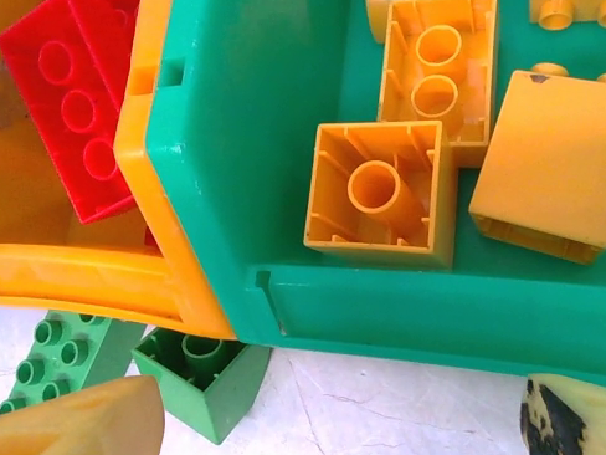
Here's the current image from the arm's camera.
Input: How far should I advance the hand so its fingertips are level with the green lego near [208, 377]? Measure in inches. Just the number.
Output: 1.9
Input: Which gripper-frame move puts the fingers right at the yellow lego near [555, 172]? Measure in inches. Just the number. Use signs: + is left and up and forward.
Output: (-2.0, +1.3, +1.5)
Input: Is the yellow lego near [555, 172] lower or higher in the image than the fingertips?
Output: higher
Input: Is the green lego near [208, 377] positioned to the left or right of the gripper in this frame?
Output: left
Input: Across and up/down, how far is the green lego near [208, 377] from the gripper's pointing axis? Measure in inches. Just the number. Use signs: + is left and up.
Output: (+1.6, -1.6)
